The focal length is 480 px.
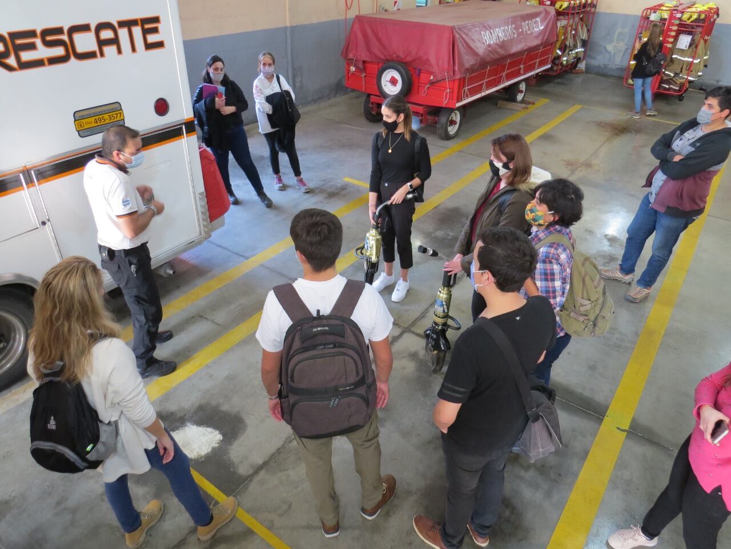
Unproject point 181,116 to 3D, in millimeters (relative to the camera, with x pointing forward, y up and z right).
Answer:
(4047, 1329, -1551)

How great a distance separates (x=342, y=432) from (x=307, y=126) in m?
8.19

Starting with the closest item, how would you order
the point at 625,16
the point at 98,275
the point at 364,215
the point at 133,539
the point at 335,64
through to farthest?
the point at 98,275
the point at 133,539
the point at 364,215
the point at 335,64
the point at 625,16

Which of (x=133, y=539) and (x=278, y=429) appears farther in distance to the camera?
(x=278, y=429)

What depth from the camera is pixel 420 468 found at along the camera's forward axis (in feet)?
10.3

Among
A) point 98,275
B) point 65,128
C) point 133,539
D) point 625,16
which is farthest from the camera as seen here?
point 625,16

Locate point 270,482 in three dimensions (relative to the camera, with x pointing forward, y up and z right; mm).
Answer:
(3027, -1307, -595)

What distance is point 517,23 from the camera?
9.26 metres

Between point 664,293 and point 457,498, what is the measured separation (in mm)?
3882

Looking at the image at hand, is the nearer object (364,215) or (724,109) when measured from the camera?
(724,109)

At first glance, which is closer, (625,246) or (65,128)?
(65,128)

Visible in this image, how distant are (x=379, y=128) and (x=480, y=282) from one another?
7898 mm

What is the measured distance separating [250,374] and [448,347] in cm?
159

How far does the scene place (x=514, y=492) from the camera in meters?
3.00

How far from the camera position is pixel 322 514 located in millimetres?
2584

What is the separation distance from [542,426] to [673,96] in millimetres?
12817

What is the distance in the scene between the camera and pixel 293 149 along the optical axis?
21.3 feet

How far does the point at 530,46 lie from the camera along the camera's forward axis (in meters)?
9.73

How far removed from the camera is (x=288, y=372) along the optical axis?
1970mm

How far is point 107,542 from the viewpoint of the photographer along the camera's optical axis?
269 centimetres

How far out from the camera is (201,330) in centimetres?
430

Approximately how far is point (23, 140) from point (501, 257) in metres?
3.10

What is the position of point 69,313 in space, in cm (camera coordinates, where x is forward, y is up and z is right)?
(183, -15, -112)
